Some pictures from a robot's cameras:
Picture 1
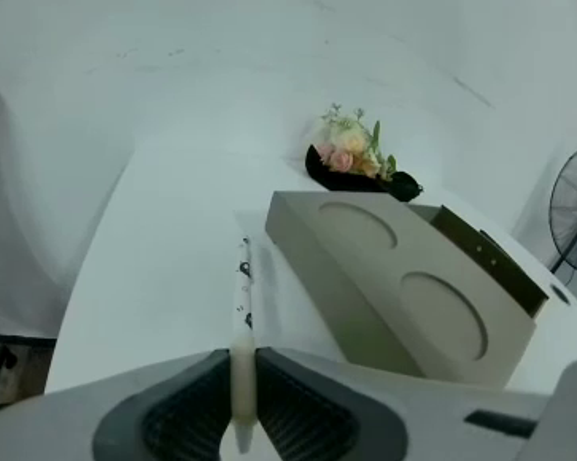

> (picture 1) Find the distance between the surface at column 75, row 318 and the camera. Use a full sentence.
The range from the camera to the surface at column 75, row 318 is 12.5 centimeters.
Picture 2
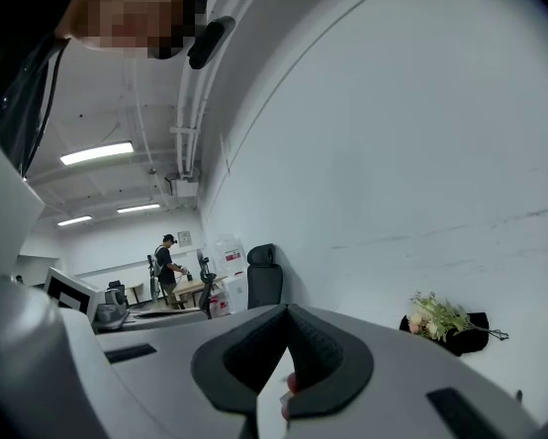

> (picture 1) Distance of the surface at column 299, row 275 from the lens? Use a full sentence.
The scene depth at the surface at column 299, row 275 is 22.2 centimeters.
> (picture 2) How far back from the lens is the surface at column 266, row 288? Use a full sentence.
As far as I can tell, the surface at column 266, row 288 is 103.0 centimeters from the camera.
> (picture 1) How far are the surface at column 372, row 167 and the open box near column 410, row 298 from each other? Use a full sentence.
The open box near column 410, row 298 lies at a distance from the surface at column 372, row 167 of about 34.4 centimeters.
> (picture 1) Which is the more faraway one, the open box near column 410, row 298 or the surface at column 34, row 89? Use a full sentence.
Seen from the camera, of the open box near column 410, row 298 and the surface at column 34, row 89 the further one is the surface at column 34, row 89.
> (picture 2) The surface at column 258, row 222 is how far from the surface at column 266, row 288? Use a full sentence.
The surface at column 266, row 288 and the surface at column 258, row 222 sit about 55.0 centimeters from each other.
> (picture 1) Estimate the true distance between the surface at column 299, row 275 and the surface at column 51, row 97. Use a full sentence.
A string stretched from the surface at column 299, row 275 to the surface at column 51, row 97 would measure 49.9 centimeters.
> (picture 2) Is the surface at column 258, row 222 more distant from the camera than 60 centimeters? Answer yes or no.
Yes.
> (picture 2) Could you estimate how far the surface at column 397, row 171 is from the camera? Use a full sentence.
The camera sees the surface at column 397, row 171 at a depth of 40.1 centimeters.
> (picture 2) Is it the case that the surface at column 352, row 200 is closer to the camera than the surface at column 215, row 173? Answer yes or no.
Yes.
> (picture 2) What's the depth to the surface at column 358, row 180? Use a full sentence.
Looking through the camera, the surface at column 358, row 180 is about 52.8 centimeters away.
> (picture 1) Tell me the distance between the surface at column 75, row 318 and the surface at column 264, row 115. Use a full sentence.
The vector from the surface at column 75, row 318 to the surface at column 264, row 115 has a length of 45.1 centimeters.
